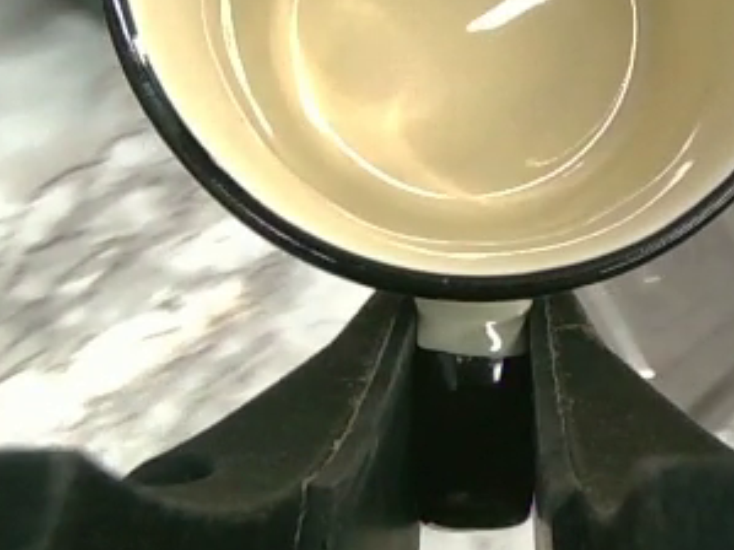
The distance between the camera and the point at <580, 418> comes out to 0.087 m.
In this image, the depth of the point at <303, 357> is roughly 0.457 m.
Of the point at <634, 489> and the point at <20, 271>, the camera is farther from the point at <20, 271>.
The picture puts the point at <322, 20> at a depth of 0.136 m.
Seen from the camera, of the point at <425, 281> and the point at <209, 38> the further one is the point at <209, 38>.
The point at <322, 20> and the point at <425, 281> sit about 0.053 m from each other.
